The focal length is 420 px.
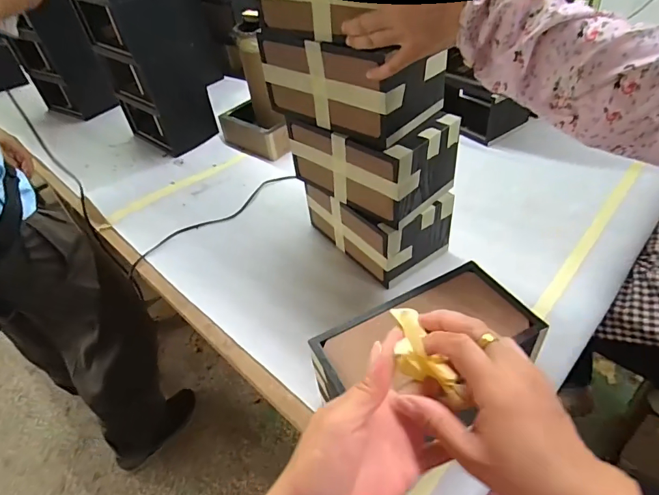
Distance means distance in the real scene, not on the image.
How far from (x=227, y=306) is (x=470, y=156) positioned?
602 mm

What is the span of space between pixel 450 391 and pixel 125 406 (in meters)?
0.968

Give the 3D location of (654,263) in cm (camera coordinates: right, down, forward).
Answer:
(48.5, 2.4, 62.0)

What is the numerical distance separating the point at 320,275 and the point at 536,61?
0.434 metres

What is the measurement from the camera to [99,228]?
0.816 metres

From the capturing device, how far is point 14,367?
4.554 ft

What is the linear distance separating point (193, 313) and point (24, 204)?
396mm

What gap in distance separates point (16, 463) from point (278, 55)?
1.388m

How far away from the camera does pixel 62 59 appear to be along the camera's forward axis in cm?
109.9

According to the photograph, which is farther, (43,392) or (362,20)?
(43,392)

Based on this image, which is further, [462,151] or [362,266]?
[462,151]

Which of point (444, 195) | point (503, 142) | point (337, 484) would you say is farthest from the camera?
point (503, 142)

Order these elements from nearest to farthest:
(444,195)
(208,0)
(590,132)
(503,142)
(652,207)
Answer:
1. (590,132)
2. (444,195)
3. (652,207)
4. (503,142)
5. (208,0)

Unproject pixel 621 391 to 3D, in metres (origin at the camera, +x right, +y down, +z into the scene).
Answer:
(0.828, 0.407, 1.179)

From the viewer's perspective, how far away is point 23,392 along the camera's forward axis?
1346 mm

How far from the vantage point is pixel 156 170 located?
89.7 centimetres

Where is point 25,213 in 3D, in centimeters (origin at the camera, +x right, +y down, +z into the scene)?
(-53.1, -6.0, 73.5)

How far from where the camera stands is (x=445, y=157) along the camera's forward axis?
569mm

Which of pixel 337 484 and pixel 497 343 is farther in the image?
pixel 497 343

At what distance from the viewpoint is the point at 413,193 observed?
1.810 ft

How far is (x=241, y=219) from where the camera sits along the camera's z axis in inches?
31.67

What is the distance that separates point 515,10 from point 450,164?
0.267 m

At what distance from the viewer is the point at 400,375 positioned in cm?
29.5
